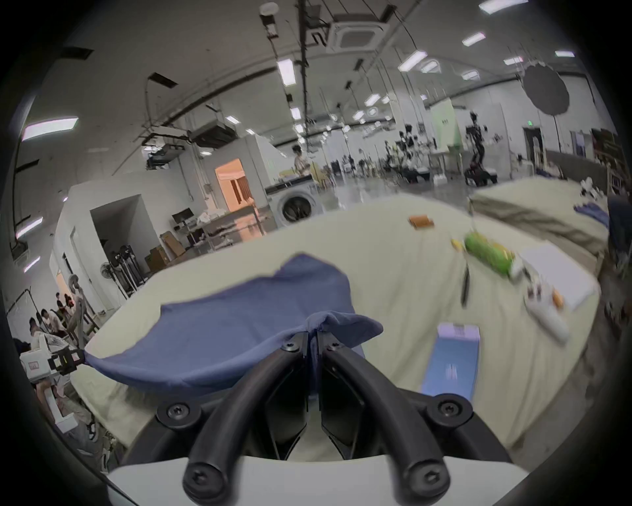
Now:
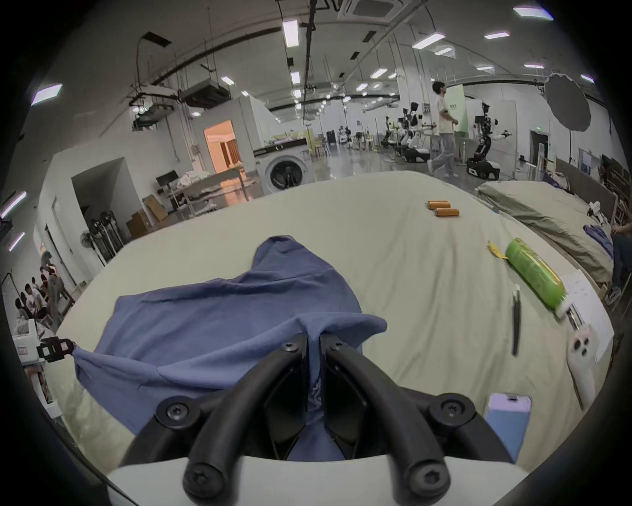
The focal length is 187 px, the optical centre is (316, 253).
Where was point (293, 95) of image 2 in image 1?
[295, 130]
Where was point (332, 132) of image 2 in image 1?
[336, 163]
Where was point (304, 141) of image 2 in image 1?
[310, 177]
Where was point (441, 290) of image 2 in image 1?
[407, 273]
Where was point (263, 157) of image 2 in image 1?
[274, 194]
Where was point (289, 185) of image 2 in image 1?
[299, 217]
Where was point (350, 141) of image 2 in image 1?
[354, 170]
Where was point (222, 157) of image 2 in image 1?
[234, 194]
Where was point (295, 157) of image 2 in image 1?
[303, 192]
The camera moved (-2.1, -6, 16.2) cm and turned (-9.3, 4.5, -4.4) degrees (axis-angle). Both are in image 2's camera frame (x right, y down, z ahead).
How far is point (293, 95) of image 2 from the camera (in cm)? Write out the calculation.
In image 1: (295, 130)
Lens distortion: too large to triangulate
Depth: about 601.6 cm
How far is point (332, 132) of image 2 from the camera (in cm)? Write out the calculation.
In image 1: (336, 163)
Lens distortion: too large to triangulate
Depth: about 675.2 cm
